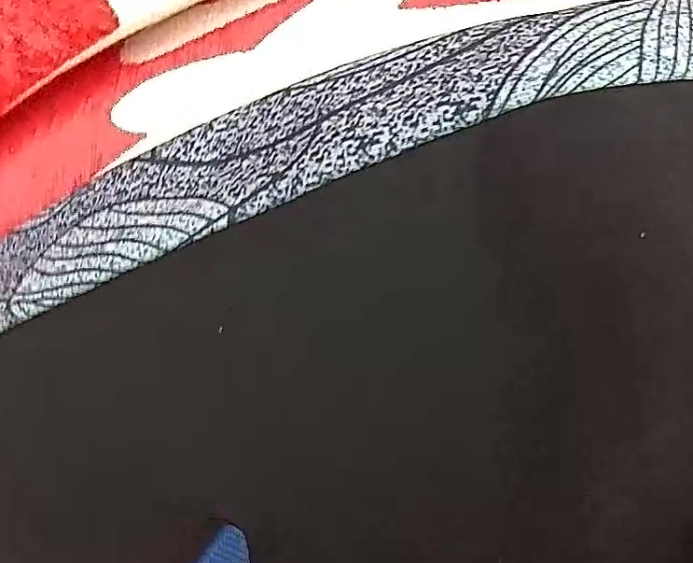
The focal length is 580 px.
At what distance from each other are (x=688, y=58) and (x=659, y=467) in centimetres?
11.7

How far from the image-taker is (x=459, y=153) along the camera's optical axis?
0.147 meters

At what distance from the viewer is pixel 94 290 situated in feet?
0.571

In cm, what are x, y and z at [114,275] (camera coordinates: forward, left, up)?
(17.3, 7.5, 0.4)

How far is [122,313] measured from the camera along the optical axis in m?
0.167

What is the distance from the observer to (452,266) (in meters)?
0.136

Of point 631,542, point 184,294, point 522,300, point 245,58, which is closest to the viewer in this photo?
point 631,542

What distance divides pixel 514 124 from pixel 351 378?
78 mm

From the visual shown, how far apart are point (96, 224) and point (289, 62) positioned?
0.085 meters

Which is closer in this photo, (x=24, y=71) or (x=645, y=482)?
(x=645, y=482)

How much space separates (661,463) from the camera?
4.06 inches

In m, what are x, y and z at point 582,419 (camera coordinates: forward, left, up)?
(0.113, -0.050, -0.029)

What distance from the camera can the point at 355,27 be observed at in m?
0.190

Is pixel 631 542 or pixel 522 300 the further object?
pixel 522 300

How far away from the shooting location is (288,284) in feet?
0.490

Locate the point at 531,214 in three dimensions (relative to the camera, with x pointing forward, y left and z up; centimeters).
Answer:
(13.4, -4.4, 1.7)

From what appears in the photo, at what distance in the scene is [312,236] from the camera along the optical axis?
0.499ft

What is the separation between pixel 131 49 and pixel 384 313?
17.5 cm

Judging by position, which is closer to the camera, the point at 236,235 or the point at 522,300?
the point at 522,300

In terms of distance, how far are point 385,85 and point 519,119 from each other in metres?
0.041

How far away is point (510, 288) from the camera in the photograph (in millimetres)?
129

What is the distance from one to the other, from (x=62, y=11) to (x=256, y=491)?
178 millimetres

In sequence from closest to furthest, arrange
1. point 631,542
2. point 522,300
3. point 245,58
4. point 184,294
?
point 631,542 → point 522,300 → point 184,294 → point 245,58
